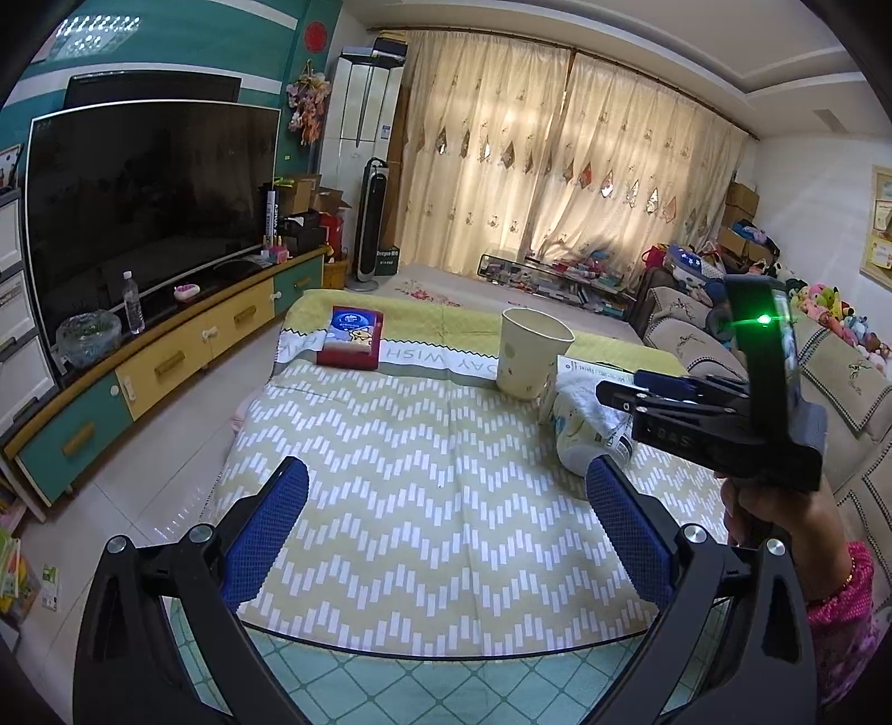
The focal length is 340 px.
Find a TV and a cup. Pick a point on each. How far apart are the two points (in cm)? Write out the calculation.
TV: at (199, 177), depth ≈ 109.7 cm
Cup: at (534, 338), depth ≈ 32.3 cm
Difference across the image ≈ 147.2 cm
Depth difference = 109.7 - 32.3 = 77.4 cm
Straight-line distance = √(difference across the image² + depth difference²) = √(147.2² + 77.4²) = 166.3 cm
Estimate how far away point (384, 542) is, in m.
0.20
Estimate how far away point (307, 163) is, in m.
2.07
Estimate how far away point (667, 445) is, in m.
0.15
